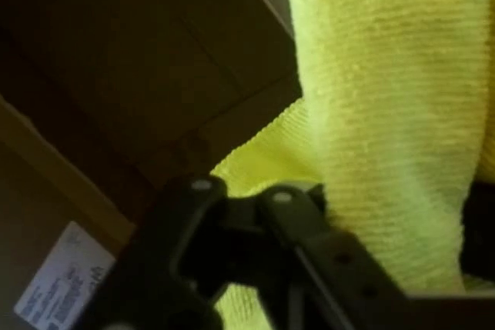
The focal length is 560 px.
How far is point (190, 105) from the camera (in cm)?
63.3
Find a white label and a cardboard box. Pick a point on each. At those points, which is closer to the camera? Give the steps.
White label: at (78, 262), depth ≈ 53.9 cm
Cardboard box: at (48, 60), depth ≈ 61.8 cm
Depths: 53.9 < 61.8
Closer: white label
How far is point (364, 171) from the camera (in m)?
0.119
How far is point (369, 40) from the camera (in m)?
0.120
